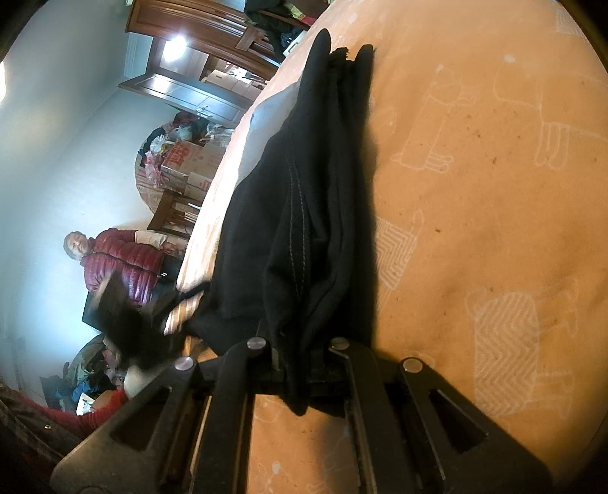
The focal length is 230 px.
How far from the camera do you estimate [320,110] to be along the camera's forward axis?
0.143m

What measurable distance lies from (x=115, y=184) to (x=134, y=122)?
71.8 cm

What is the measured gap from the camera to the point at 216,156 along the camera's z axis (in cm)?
185.9

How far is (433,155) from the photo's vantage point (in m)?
0.091

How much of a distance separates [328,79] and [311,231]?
0.139 m

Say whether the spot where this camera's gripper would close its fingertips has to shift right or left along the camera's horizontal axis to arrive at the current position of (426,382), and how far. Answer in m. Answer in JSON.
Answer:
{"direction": "right", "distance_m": 0.039}

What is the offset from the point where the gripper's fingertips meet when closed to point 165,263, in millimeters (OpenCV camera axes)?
(-811, 83, 1096)

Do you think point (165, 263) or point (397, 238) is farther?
point (165, 263)

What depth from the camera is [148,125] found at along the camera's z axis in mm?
1804

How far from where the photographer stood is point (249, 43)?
1.356 metres

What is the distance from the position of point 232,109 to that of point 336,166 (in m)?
2.668

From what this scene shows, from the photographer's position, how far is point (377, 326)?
0.094 metres

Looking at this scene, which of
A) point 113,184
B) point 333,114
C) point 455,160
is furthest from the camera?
point 113,184

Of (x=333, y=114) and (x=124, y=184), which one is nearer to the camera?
(x=333, y=114)

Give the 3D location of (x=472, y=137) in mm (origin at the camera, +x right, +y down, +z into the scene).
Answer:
(72, -44, 72)

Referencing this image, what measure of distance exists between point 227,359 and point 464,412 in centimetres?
8.0

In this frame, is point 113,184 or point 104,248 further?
point 113,184

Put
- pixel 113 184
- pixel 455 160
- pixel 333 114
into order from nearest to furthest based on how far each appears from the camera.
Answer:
pixel 455 160 < pixel 333 114 < pixel 113 184

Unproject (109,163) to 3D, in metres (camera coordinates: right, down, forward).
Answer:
(-1.812, -0.745, 1.561)

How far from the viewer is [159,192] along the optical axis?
177.1cm

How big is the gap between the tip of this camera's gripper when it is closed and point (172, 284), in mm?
1319

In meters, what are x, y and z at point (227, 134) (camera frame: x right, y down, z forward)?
(-0.723, -1.039, 2.015)

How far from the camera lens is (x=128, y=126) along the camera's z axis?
5.510ft

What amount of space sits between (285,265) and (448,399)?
87 mm

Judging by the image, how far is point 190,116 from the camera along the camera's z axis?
1948 mm

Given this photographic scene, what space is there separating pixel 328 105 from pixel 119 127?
259.9 centimetres

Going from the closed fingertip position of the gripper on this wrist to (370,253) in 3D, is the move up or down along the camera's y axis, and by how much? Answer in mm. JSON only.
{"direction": "up", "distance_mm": 31}
